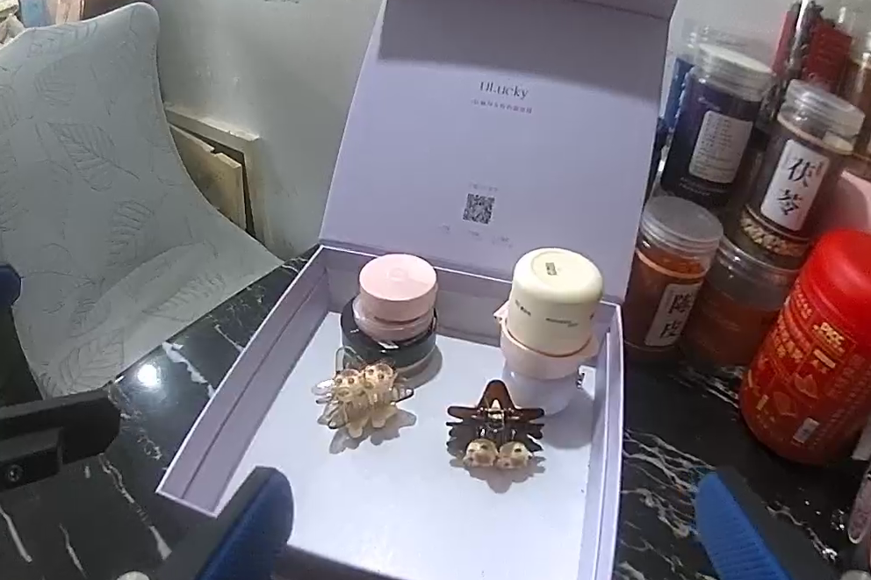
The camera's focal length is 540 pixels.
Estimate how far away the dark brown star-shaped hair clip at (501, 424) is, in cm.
31.9
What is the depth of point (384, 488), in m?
0.301
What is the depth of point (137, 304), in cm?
73.7
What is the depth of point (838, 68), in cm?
32.3
